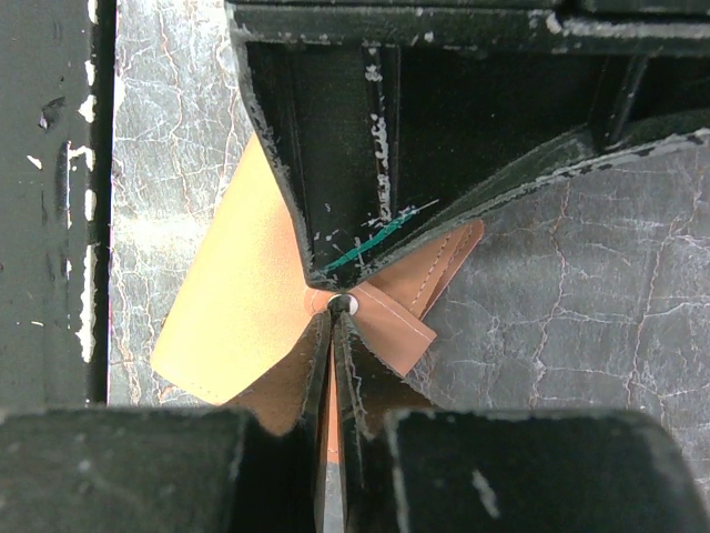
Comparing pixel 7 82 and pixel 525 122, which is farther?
pixel 7 82

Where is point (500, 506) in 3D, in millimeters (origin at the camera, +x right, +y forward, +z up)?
(9, 30, -15)

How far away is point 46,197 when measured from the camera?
17.2cm

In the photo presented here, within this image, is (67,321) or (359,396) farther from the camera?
(67,321)

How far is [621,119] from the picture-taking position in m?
0.079

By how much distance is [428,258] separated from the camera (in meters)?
0.148

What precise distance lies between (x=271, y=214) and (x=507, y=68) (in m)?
0.084

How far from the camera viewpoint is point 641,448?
32 millimetres

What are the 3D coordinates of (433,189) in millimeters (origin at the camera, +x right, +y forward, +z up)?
(17, 105, 17)

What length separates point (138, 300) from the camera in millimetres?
178

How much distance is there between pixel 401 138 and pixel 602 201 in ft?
0.312

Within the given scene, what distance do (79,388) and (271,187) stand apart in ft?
0.388

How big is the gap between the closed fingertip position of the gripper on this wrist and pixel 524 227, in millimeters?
72

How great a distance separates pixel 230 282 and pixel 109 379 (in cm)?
7.7

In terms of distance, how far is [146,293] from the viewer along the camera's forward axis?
0.177 metres

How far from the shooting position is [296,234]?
0.399 feet

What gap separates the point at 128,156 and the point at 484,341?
0.468ft

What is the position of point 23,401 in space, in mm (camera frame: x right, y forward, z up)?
(-135, 189, -55)

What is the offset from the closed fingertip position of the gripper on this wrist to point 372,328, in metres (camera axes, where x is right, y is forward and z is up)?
(0.012, 0.000, -0.002)

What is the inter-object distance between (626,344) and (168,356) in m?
0.156

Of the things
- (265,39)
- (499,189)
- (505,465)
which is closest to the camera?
(505,465)

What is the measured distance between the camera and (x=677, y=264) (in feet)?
0.530

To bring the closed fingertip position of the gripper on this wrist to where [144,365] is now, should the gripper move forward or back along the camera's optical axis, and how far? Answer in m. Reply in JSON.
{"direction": "forward", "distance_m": 0.033}

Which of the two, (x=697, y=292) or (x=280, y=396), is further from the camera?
(x=697, y=292)

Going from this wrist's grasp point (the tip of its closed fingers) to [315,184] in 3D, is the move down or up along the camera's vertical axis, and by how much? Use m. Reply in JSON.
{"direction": "up", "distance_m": 0.036}

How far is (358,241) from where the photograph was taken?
4.74 inches

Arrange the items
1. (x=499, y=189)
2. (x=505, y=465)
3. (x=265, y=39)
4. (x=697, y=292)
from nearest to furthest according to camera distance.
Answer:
(x=505, y=465) → (x=265, y=39) → (x=499, y=189) → (x=697, y=292)
